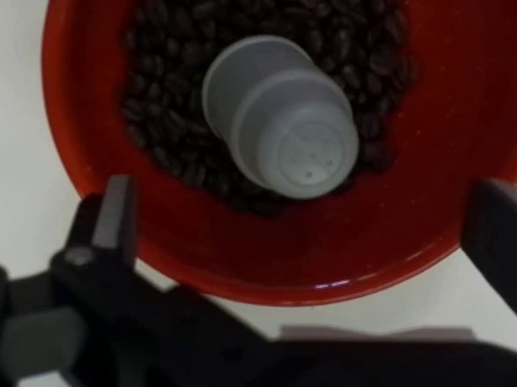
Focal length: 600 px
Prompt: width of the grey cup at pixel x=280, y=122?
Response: 3.9 cm

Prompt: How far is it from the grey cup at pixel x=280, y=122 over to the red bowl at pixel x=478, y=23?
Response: 9.4 cm

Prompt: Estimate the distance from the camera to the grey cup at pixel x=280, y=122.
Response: 16.9 cm

